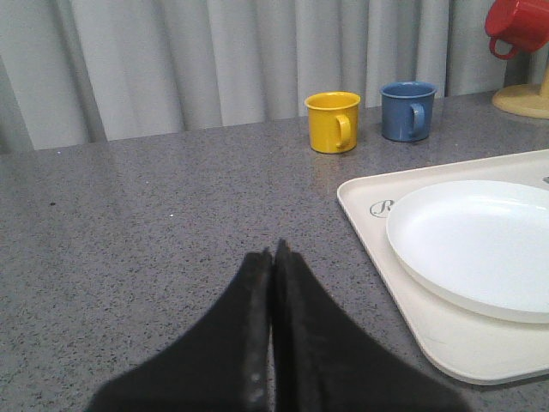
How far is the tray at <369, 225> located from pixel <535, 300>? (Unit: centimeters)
15.4 centimeters
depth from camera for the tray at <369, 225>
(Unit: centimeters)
42.5 centimeters
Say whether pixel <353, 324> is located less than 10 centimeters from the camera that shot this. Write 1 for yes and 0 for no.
1
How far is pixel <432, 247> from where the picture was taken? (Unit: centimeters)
38.5 centimeters
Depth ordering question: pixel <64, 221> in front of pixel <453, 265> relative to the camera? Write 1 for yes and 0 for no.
0
